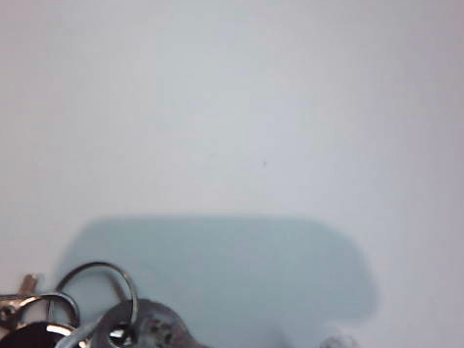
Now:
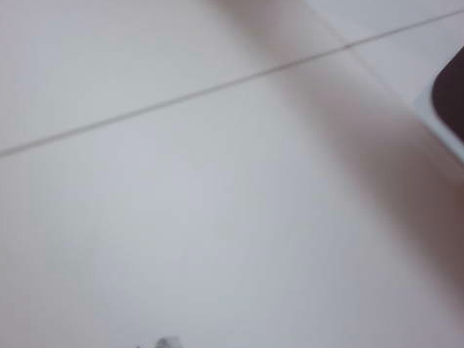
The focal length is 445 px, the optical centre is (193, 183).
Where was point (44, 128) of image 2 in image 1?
out of view
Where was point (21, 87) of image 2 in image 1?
out of view
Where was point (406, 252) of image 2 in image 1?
out of view
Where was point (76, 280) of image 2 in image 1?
[147, 42]
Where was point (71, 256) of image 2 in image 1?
out of view
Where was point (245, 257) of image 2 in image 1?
out of view
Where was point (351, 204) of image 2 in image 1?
out of view
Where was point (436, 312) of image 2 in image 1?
out of view
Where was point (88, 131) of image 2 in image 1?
out of view
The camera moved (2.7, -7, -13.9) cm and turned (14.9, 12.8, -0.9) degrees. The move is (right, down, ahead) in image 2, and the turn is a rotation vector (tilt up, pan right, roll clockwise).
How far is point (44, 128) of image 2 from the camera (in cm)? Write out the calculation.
Same point in image 1: out of view, so can't triangulate
Depth ≈ 34.3 cm
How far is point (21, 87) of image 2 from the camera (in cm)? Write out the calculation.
Same point in image 1: out of view, so can't triangulate
Depth ≈ 35.9 cm
